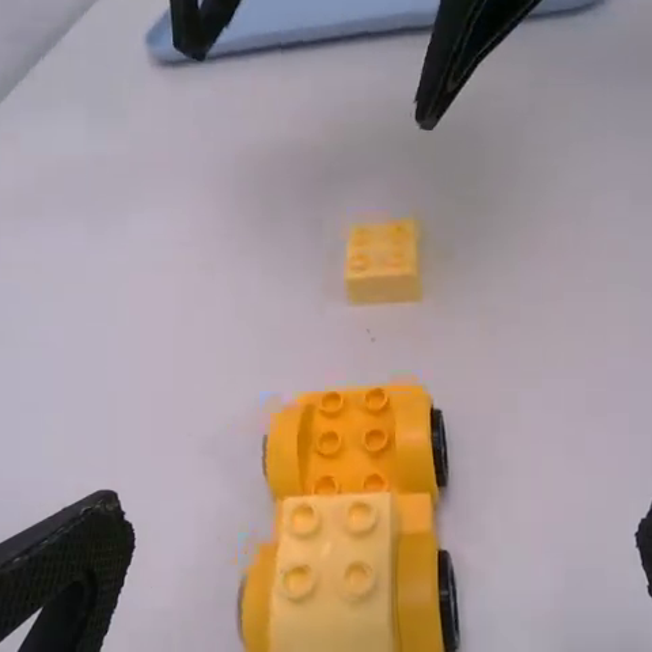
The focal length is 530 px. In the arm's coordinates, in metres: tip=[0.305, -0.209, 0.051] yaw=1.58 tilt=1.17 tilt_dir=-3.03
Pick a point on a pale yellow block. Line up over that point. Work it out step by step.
Pale yellow block: at (333, 587)
Going straight down, the gripper lands at: (433, 601)
Gap right in the image ≈ -0.025 m
Gap up in the image ≈ 0.003 m
Image right, in the arm's axes = (cos(yaw), sin(yaw)) = (cos(1.58), sin(1.58)) = (-0.009, 1.000)
Image up, in the arm's axes = (-sin(yaw), cos(yaw)) = (-1.000, -0.009)
Move = gap right × image right + gap up × image up = -0.025 × (-0.009, 1.000) + 0.003 × (-1.000, -0.009) = (-0.003, -0.025) m
New position = tip + move = (0.305, -0.209) + (-0.003, -0.025) = (0.302, -0.234) m
Distance to move = √((-0.003)² + (-0.025)²) = 0.025 m
Already lined up (within 0.02 m)? 0.025 ≥ 0.02, so no
